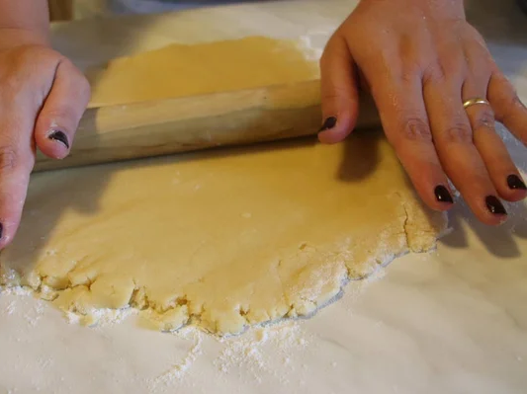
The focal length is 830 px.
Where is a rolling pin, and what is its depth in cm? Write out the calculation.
Location: (200, 124)
Endpoints: (40, 154), (369, 98)
Apparent size = √((369 - 40)² + (154 - 98)²) = 334 px
Actual size ≈ 19.8 cm
Distance from the camera = focal length · actual size / apparent size = 830 · 19.8 / 334 = 49.2 cm
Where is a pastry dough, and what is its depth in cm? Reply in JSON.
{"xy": [211, 228], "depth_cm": 46.2}
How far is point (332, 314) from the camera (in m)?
0.44
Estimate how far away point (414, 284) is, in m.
0.45
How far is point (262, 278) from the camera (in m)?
0.44
